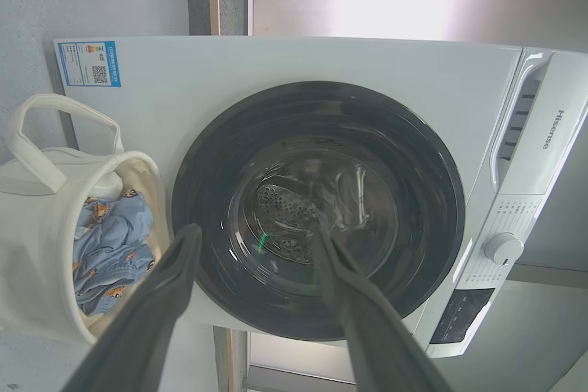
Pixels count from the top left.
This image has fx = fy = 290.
Query: width of the round white dial?
Result: 5.3 centimetres.
Query: I need the actual distance from the round white dial to the dark display strip, not the on-screen one.
Result: 17.9 centimetres.
Query: Tell me the distance from the viewpoint to the dark display strip.
Result: 56.4 centimetres.
Query: The round white dial is how far from the camera?
Result: 46.7 centimetres.
